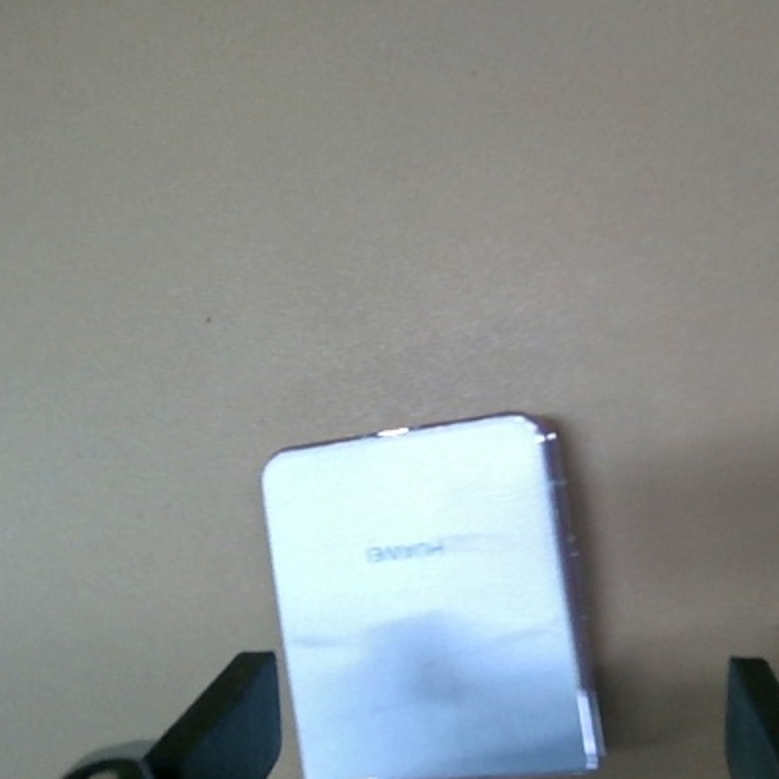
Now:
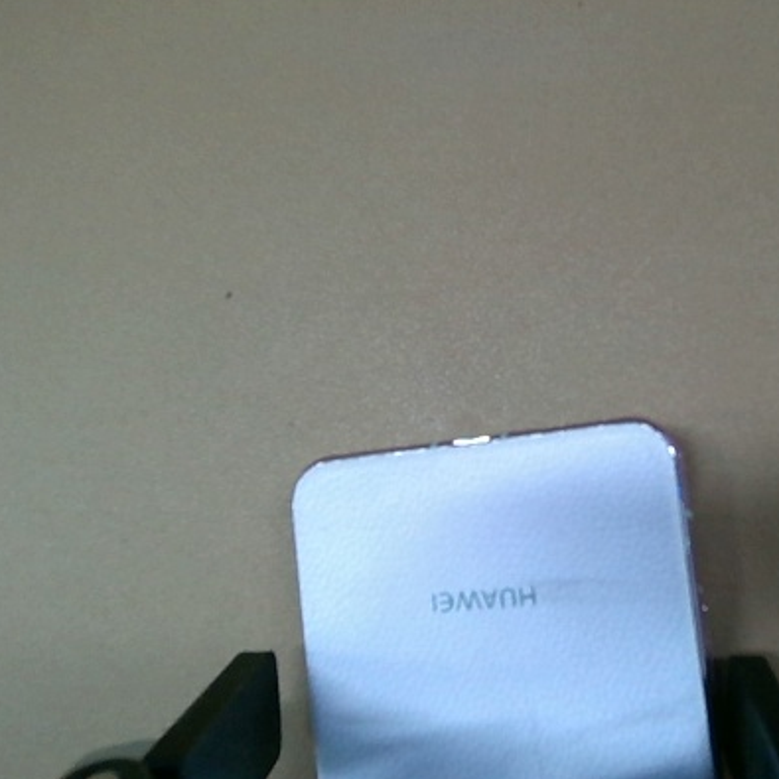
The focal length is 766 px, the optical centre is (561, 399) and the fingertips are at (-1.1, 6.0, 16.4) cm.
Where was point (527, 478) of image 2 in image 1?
[433, 460]
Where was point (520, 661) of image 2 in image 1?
[433, 597]
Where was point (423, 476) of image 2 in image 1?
[357, 460]
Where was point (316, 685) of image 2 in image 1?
[286, 620]
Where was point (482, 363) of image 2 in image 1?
[406, 368]
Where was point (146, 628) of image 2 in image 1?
[160, 582]
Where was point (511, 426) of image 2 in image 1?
[423, 420]
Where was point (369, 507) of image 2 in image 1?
[319, 485]
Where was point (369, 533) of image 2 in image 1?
[320, 505]
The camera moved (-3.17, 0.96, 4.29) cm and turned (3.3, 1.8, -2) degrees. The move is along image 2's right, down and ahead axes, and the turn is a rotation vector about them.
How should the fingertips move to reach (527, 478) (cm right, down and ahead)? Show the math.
Same point in image 1: (433, 460)
Lens distortion: small
Without the rotation = (433, 460) rotated by (-3.3, -1.8, 2) degrees = (404, 500)
Disparity in x = 404 - 527 = -123 px
Pixels from centre = 404 - 561 = -157 px
Depth = (focal length * move right - pixels from centre * move ahead) / disparity = (766 * (-3.17) - (-157) * 4.29) / (-123) = (-2428.22 - (-673.53)) / (-123) = -1754.69 / (-123) = 14.3 cm
Right of the camera = (x - centre x) * depth / focal length = (527 - 561) * 14.3 / 766 = -0.6 cm
Down from the camera = (y - centre y) * depth / focal length = (478 - 399) * 14.3 / 766 = 1.5 cm
Offset = (right, down, depth) - fingertips = (-0.6, 1.5, 14.3) - (-1.1, 6.0, 16.4) = (0.5, -4.5, -2.1) cm
Between the fingers? no
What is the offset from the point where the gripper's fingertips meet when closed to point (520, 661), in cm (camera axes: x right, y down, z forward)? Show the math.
Same point in image 1: (433, 597)
Lens distortion: small
Without the rotation = (433, 597) rotated by (-3.3, -1.8, 2) degrees = (398, 641)
Disparity in x = 398 - 520 = -122 px
Pixels from centre = 398 - 561 = -163 px
Depth = (focal length * move right - pixels from centre * move ahead) / disparity = (766 * (-3.17) - (-163) * 4.29) / (-122) = (-2428.22 - (-699.27)) / (-122) = -1728.95 / (-122) = 14.2 cm
Right of the camera = (x - centre x) * depth / focal length = (520 - 561) * 14.2 / 766 = -0.8 cm
Down from the camera = (y - centre y) * depth / focal length = (661 - 399) * 14.2 / 766 = 4.9 cm
Offset = (right, down, depth) - fingertips = (-0.8, 4.9, 14.2) - (-1.1, 6.0, 16.4) = (0.3, -1.1, -2.2) cm
Between the fingers? maybe
